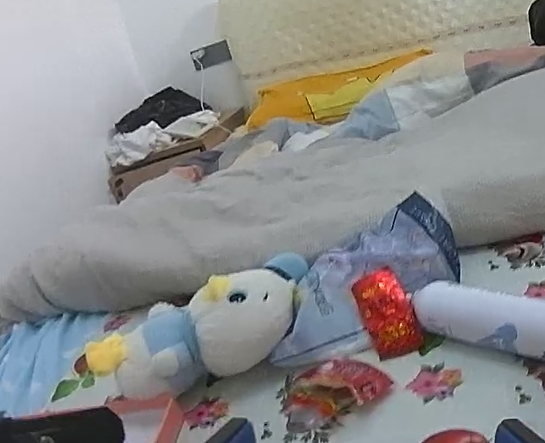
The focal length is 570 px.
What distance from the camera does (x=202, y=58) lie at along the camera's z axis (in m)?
2.323

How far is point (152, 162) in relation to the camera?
2040mm

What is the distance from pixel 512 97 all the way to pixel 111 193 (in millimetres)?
1558

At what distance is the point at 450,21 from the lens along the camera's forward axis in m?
1.876

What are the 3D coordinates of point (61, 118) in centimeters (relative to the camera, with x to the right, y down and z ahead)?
(-74.4, -37.0, 188.3)

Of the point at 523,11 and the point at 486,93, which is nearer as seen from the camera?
the point at 486,93

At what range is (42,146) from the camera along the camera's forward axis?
1.766 metres

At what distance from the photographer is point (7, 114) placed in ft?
5.312

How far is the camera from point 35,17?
1.787 metres

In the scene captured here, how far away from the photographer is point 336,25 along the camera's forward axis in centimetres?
201.1

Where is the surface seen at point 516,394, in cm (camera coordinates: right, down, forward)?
(22.1, 15.7, 47.1)

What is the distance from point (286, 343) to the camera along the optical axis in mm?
620

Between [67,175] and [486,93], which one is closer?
[486,93]

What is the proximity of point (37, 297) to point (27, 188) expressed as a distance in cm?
78.6

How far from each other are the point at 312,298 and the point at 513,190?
0.313 meters

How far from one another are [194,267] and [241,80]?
155.4cm

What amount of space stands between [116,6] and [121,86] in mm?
375

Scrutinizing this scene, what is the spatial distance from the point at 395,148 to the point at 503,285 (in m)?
0.425

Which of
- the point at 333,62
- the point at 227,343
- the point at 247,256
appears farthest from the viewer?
the point at 333,62

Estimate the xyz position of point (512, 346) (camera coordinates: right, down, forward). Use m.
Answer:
(0.228, 0.118, 0.502)

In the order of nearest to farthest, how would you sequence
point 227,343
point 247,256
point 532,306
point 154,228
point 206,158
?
1. point 532,306
2. point 227,343
3. point 247,256
4. point 154,228
5. point 206,158

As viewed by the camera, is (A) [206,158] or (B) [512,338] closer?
(B) [512,338]

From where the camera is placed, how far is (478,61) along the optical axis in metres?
1.095
